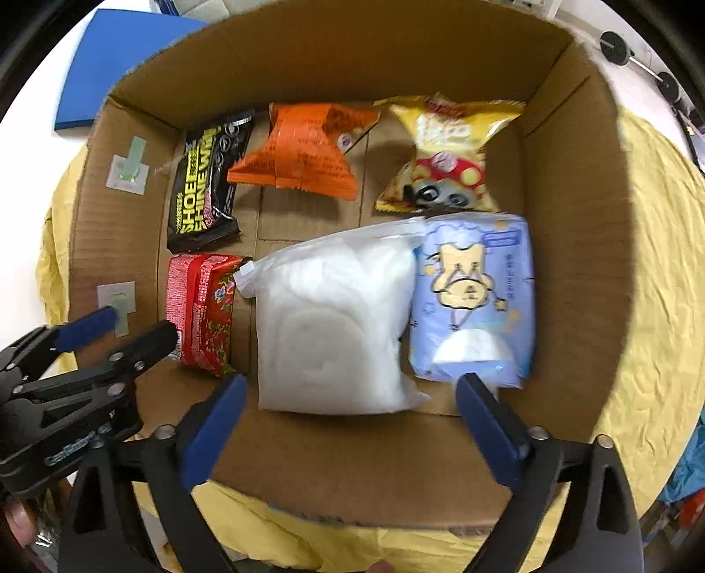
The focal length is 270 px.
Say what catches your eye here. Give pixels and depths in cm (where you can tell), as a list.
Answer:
- cardboard box [568,185]: 11.1 cm
- yellow snack bag [449,154]: 11.8 cm
- white zip bag [330,322]
- orange snack bag [304,152]: 13.9 cm
- blue tissue pack [473,295]

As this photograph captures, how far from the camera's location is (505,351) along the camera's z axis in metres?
0.147

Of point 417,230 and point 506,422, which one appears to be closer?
point 506,422

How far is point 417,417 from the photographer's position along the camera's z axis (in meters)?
0.182

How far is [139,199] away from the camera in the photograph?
0.156 metres

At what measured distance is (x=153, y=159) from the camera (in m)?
0.156

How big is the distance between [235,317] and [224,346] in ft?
0.083

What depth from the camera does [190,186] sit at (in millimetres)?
180

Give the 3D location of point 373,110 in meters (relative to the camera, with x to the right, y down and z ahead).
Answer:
(0.017, -0.136, 0.160)

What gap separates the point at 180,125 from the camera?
0.166 m

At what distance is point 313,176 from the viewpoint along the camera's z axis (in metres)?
0.150

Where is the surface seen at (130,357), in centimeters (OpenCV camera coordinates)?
(-11.4, 3.0, 10.4)

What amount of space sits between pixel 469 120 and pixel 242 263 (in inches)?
6.80

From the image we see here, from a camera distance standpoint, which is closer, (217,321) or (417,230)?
(417,230)

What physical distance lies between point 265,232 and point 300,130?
0.078 m

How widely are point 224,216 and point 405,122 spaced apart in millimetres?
139

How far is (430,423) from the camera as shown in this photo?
0.577 feet

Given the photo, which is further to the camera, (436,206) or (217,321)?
(217,321)
